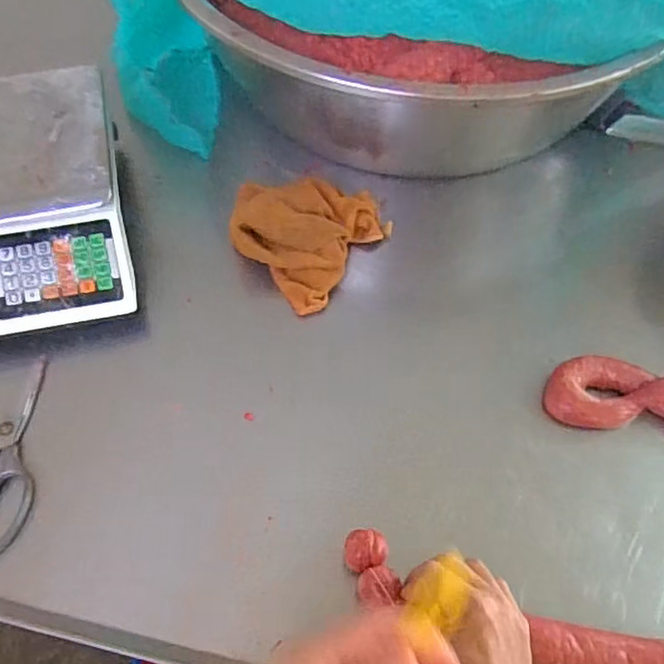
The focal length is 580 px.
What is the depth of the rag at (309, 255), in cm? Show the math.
Edge pixels: (241, 186), (339, 284)
Real size ≈ 16.4 cm
Apparent size = √((339 − 241)² + (284 − 186)²) = 139 px
Distance from the camera = focal length × real size ÷ apparent size = 580 × 16.4 ÷ 139 = 68.4 cm
